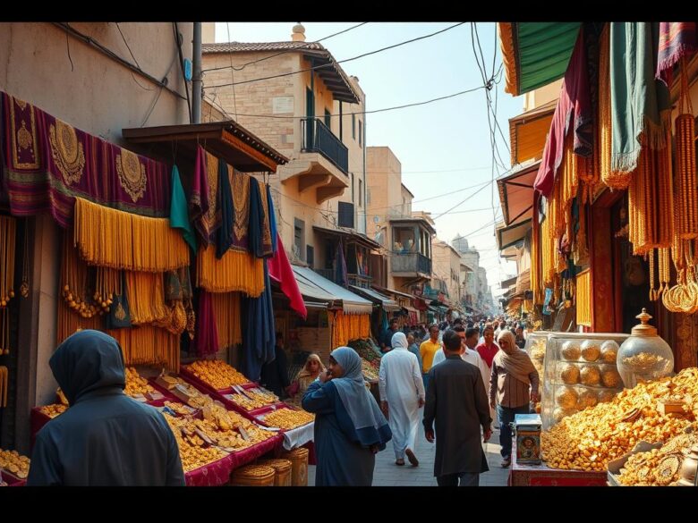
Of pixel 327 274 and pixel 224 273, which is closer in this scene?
pixel 224 273

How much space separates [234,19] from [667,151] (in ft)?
9.23

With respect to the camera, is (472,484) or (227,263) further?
(227,263)

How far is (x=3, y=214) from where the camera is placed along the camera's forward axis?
5.23m

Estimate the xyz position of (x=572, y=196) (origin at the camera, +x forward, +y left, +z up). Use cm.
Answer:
(508, -167, 49)

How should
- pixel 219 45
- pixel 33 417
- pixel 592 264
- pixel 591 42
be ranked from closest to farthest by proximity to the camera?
pixel 591 42 < pixel 33 417 < pixel 592 264 < pixel 219 45

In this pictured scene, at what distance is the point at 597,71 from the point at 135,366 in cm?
492

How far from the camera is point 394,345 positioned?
9.11 metres

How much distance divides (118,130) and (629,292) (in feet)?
21.2

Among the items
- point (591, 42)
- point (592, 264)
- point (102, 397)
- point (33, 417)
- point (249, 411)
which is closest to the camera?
point (102, 397)

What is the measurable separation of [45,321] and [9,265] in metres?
0.57

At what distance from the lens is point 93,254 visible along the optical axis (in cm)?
561

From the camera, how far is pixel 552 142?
5793 mm

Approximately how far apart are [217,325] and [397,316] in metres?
22.1

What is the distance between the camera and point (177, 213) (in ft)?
22.1

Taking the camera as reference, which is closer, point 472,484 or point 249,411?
point 472,484

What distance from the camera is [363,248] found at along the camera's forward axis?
25150mm

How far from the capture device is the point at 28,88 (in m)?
5.65

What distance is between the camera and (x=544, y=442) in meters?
6.09

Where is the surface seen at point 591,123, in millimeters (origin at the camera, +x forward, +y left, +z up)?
(4270, -1525, 865)

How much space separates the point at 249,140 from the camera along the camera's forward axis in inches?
296

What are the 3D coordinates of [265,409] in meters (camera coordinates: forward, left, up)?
(7.61, 0.92, -1.64)

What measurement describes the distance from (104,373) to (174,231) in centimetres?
400
